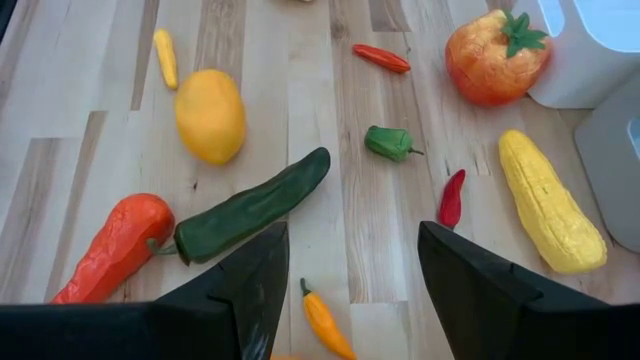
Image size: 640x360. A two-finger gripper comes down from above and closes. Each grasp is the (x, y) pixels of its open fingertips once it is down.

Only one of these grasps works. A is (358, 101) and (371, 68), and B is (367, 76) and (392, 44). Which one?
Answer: B

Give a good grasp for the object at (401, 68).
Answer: [[372, 72], [387, 49]]

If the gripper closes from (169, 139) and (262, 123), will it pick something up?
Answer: Yes

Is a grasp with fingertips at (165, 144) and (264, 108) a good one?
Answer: Yes

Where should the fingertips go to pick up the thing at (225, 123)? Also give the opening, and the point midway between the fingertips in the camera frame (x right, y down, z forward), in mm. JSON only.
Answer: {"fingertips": [[171, 132], [260, 120]], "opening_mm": 71, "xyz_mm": [-87, -45, 264]}

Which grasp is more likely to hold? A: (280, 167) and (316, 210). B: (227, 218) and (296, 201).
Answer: A

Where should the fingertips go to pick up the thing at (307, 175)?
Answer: [[245, 181], [280, 239]]

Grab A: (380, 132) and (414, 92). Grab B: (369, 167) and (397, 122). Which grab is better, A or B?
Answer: B

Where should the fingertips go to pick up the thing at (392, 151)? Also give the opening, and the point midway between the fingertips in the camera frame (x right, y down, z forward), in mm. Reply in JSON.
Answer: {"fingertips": [[373, 166], [402, 128]], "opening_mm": 46, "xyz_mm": [55, -30, 281]}

